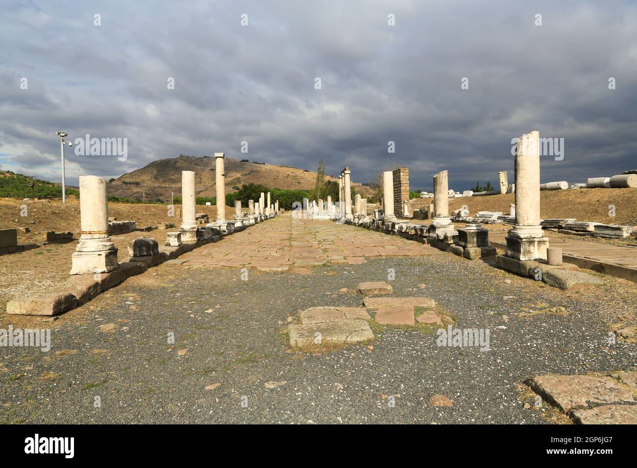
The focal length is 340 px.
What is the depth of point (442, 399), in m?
2.230
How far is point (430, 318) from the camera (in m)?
3.680
